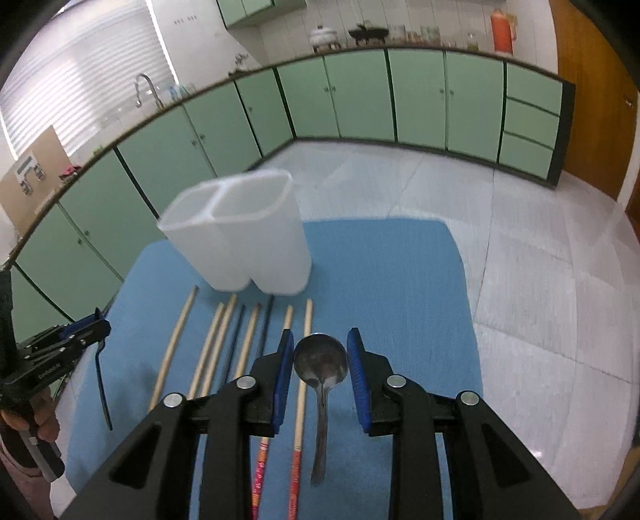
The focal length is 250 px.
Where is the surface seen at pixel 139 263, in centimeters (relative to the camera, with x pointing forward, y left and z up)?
(41.8, 38.3, 1.9)

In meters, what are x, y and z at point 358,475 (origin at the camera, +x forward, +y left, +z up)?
(0.151, -0.032, -0.169)

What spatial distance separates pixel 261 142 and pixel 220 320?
1.829m

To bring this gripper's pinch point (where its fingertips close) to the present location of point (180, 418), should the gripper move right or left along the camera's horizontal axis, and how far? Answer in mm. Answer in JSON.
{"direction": "left", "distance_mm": 42}

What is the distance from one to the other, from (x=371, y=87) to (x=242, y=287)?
166.5cm

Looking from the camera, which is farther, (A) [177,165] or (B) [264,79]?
(B) [264,79]

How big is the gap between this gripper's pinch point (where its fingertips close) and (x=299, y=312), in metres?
0.143

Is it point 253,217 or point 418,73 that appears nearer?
point 253,217

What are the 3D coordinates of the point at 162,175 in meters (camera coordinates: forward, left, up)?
(1.165, 0.944, 0.582)

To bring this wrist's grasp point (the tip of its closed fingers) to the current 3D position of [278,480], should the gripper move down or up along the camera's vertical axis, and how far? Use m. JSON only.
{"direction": "down", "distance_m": 0.148}

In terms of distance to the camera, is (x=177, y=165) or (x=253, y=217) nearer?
(x=253, y=217)

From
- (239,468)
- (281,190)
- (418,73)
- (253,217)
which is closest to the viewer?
(239,468)

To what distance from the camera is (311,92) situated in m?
1.536

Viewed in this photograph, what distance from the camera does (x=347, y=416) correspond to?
0.620ft

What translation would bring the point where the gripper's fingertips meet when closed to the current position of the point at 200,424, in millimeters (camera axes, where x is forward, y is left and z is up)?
(-70, 38, -11)

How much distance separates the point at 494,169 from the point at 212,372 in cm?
180.1

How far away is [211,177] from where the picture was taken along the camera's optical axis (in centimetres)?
145.4

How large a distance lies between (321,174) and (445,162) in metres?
0.839

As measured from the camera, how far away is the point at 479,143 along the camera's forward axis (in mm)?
1162

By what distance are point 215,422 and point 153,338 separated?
32.0cm

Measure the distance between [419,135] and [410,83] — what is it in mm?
383

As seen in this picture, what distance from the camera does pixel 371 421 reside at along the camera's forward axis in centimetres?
6.1

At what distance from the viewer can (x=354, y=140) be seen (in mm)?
1727

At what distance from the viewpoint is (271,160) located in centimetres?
184.6

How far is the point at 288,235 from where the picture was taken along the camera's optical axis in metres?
0.223

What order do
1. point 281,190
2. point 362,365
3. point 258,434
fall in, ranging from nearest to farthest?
point 258,434, point 362,365, point 281,190

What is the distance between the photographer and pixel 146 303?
336 mm
